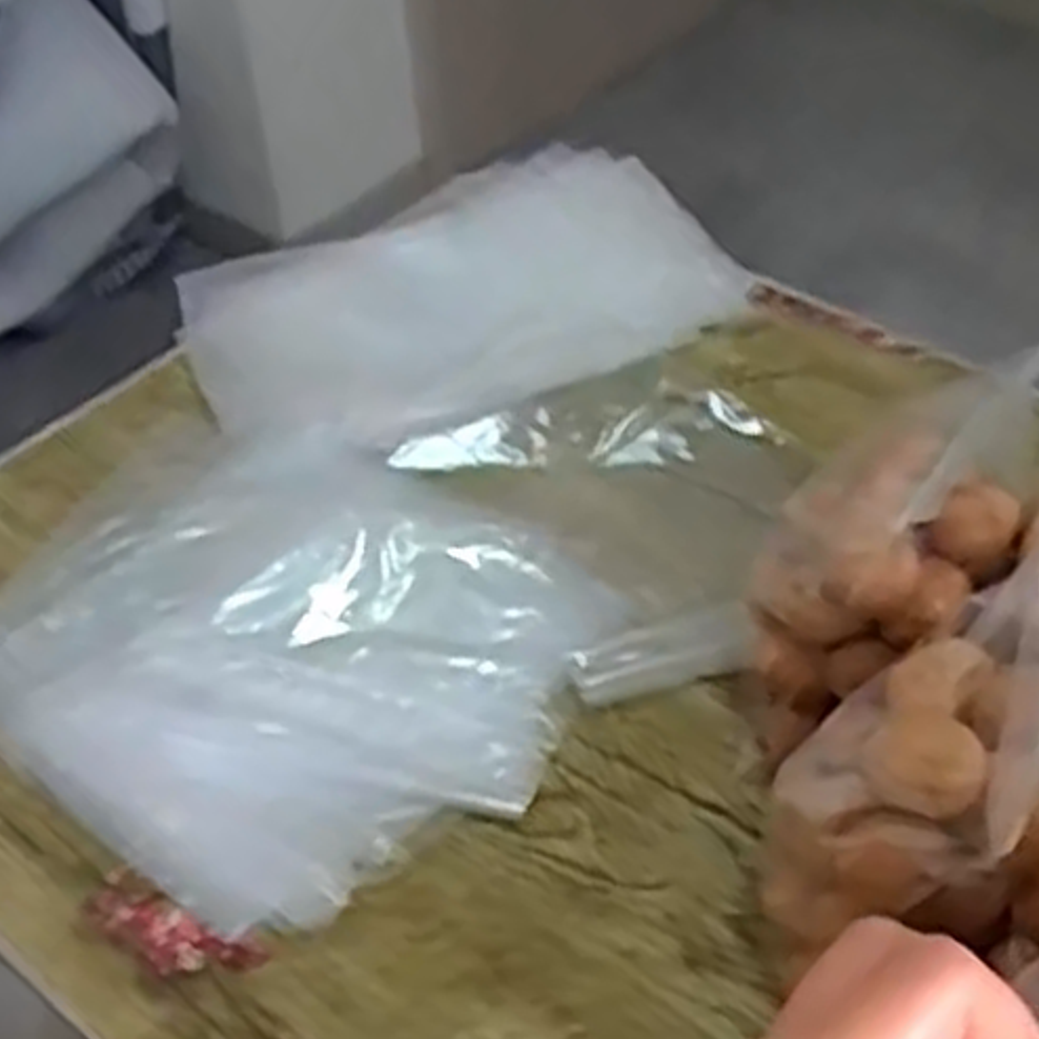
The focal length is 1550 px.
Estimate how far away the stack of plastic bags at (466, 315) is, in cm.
83.6
